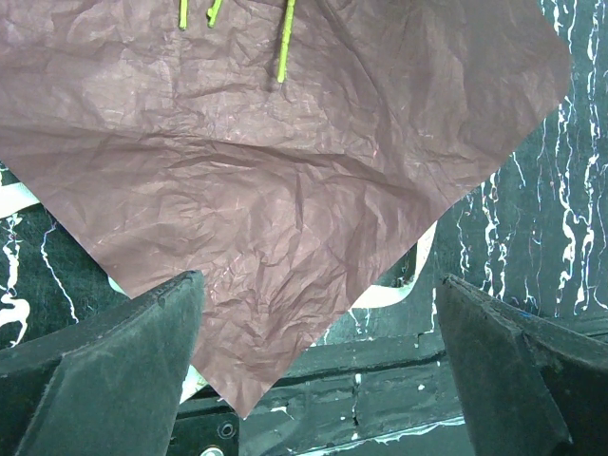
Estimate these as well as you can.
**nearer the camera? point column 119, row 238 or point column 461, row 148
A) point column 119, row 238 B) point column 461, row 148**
A) point column 119, row 238

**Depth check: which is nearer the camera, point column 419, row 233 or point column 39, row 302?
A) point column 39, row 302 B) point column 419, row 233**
A) point column 39, row 302

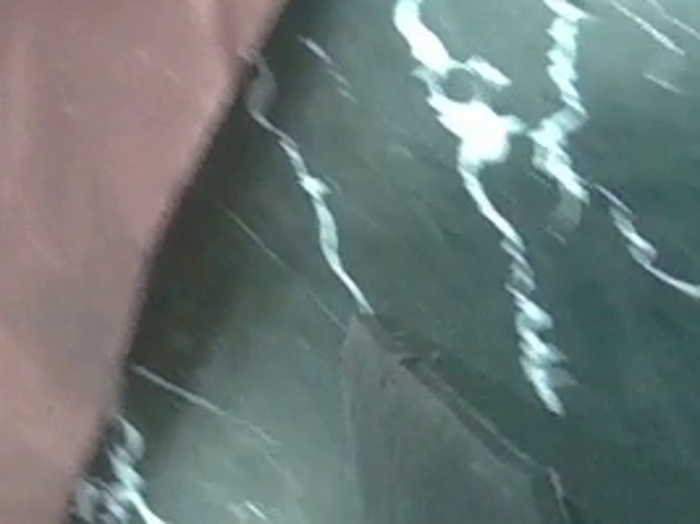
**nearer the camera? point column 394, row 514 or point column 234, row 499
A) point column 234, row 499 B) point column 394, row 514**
B) point column 394, row 514

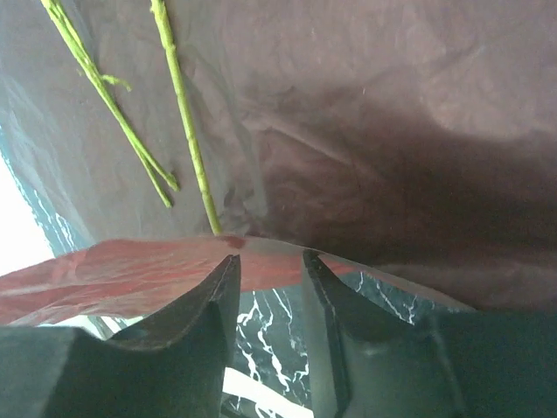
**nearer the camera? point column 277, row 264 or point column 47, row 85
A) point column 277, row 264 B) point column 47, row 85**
A) point column 277, row 264

